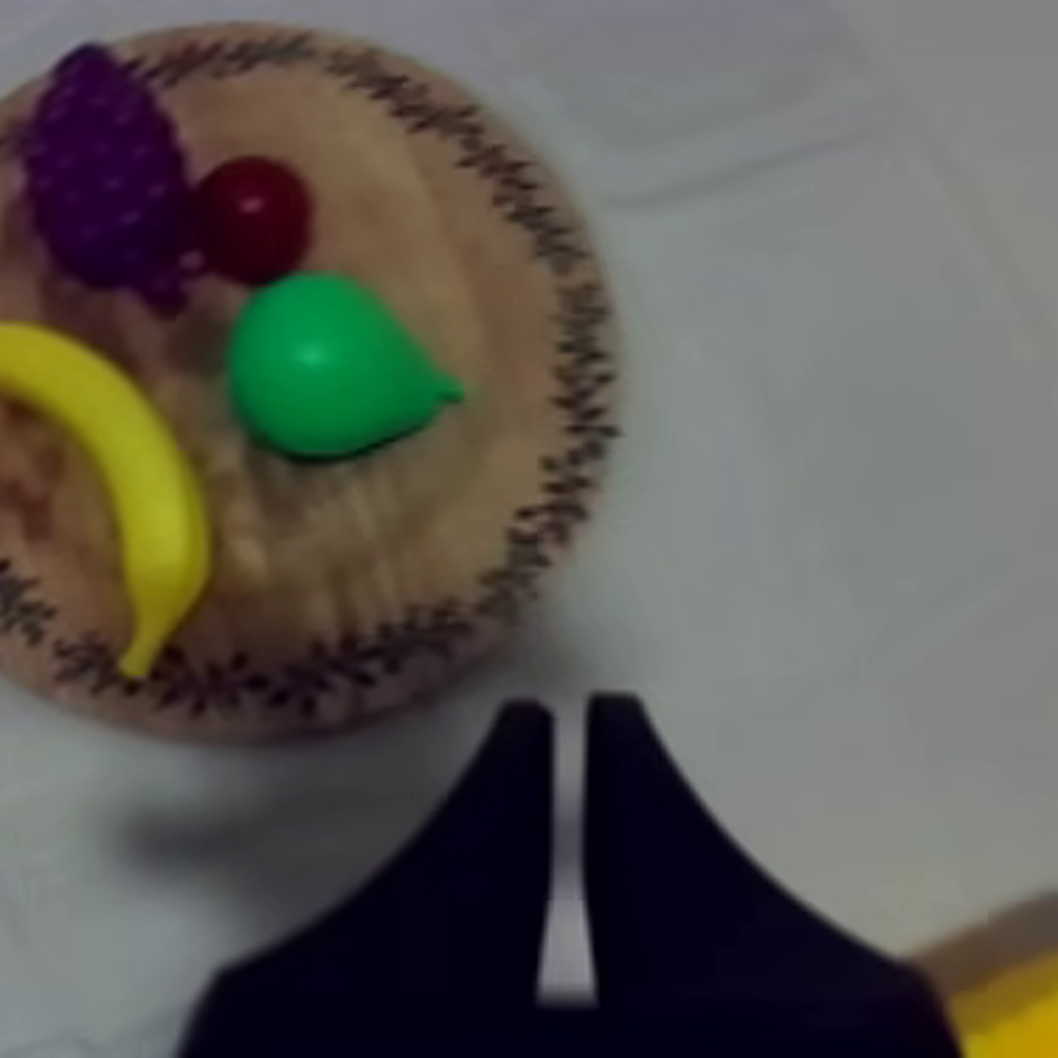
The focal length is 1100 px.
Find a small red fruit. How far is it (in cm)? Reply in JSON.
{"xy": [251, 195], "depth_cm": 36.8}
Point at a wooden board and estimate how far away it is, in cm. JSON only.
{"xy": [389, 550], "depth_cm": 38.8}
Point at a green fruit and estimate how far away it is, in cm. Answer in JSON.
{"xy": [336, 381], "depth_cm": 34.9}
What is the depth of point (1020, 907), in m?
0.436
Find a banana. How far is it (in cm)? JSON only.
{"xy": [21, 361], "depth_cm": 33.8}
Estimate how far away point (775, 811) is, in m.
0.413
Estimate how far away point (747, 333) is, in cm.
46.3
